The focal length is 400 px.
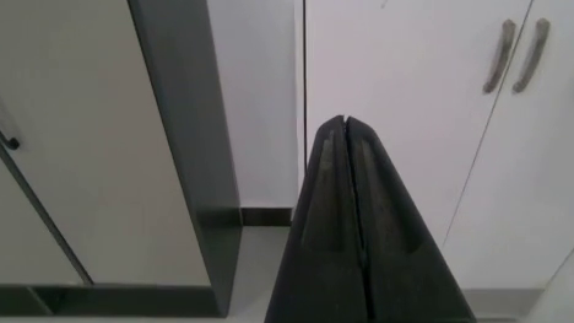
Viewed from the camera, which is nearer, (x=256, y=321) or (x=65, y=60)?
(x=65, y=60)

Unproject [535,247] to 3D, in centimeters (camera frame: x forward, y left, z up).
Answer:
(64.2, -41.2, -14.3)

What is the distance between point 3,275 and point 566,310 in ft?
3.588

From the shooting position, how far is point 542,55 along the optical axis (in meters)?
0.404

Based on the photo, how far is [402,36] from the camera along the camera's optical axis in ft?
1.283

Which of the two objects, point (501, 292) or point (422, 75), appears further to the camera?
point (501, 292)

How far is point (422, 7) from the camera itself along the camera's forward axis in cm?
37.1

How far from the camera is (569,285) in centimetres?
84.7

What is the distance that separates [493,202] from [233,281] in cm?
55.6

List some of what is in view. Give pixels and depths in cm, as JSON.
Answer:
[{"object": "floor", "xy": [253, 278], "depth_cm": 88.8}]

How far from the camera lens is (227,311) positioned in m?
0.835

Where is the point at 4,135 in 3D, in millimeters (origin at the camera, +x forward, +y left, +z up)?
(511, 345, 32)

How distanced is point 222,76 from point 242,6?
0.139 m

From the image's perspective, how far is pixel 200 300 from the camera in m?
0.806

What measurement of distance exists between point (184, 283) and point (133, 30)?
48.5cm

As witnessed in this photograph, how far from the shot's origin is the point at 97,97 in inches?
18.20

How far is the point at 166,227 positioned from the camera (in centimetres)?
62.6
